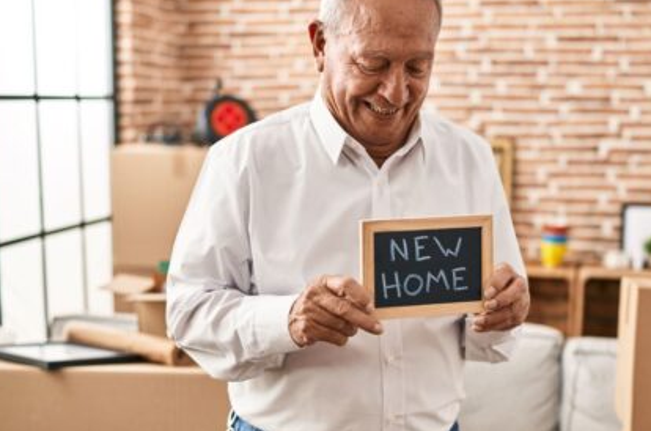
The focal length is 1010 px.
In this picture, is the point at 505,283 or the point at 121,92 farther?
the point at 121,92

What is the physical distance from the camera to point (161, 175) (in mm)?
3973

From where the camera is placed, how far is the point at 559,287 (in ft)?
15.9

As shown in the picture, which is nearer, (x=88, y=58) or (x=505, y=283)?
(x=505, y=283)

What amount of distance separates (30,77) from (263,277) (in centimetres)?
276

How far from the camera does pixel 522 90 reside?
4.90m

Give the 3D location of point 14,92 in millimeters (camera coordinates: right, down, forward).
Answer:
(-1158, -459, 3814)

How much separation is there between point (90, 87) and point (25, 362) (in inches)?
98.8

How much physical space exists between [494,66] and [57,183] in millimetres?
2145

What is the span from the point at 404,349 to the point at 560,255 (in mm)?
3394

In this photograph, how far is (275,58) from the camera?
5.15 m

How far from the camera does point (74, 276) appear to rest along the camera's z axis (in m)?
4.30

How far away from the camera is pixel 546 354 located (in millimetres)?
2455

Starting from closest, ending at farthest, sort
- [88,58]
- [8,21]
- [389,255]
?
1. [389,255]
2. [8,21]
3. [88,58]

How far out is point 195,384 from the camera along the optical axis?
2.12m

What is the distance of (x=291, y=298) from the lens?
1.36 meters

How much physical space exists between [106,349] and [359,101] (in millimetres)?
1090

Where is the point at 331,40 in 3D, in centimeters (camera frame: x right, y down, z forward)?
(1, -25, 144)

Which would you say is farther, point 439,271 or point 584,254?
point 584,254

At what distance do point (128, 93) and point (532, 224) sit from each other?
2.04 m

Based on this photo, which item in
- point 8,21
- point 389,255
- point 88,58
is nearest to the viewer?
point 389,255

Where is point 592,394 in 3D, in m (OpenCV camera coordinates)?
(0.64, 0.43, 2.38)

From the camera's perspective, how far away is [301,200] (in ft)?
4.80
